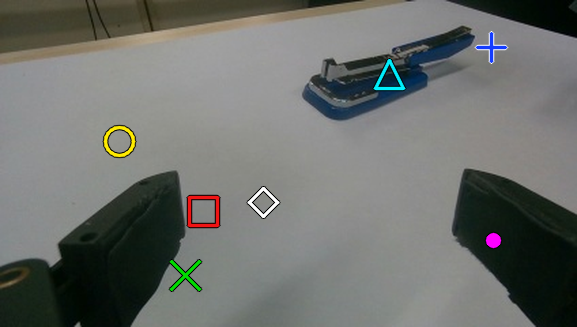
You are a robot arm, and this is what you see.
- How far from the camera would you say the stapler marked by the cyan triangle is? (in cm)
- Roughly 28.5 cm
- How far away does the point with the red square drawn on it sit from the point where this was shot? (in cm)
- Roughly 18.0 cm
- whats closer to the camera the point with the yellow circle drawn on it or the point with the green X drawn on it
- The point with the green X drawn on it
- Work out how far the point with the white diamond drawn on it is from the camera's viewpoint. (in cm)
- Roughly 18.8 cm
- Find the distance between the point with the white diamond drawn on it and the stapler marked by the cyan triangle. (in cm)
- Roughly 18.6 cm
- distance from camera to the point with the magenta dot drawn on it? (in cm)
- Roughly 7.7 cm
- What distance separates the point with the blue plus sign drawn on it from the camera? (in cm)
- Roughly 40.5 cm
